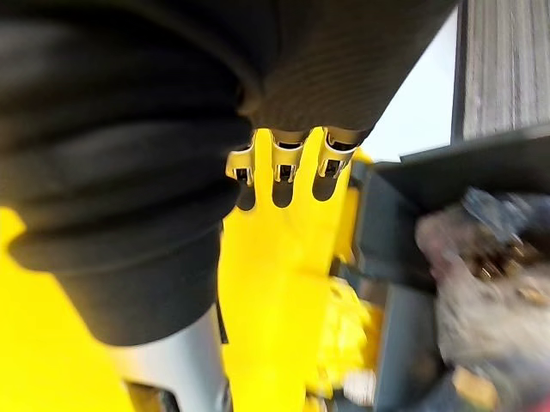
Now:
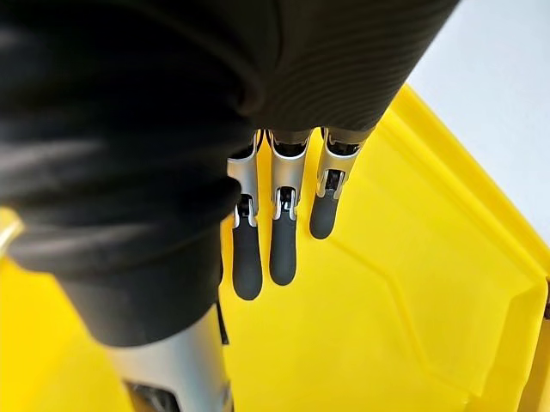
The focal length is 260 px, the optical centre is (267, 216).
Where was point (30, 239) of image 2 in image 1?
on the gripper
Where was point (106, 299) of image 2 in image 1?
on the gripper
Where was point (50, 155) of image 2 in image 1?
on the gripper
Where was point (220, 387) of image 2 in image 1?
on the gripper
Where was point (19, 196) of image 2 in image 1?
on the gripper
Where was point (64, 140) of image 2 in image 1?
on the gripper
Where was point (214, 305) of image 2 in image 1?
on the gripper
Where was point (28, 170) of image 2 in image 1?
on the gripper
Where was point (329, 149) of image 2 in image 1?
on the gripper
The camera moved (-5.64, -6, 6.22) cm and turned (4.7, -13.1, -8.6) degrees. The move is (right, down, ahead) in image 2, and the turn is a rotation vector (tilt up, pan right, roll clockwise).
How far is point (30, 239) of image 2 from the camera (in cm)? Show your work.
Same point in image 1: it moves with the camera, so can't triangulate
Depth by eye ≈ 4.5 cm
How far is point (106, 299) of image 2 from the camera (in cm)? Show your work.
Same point in image 1: it moves with the camera, so can't triangulate
Depth by eye ≈ 5.0 cm
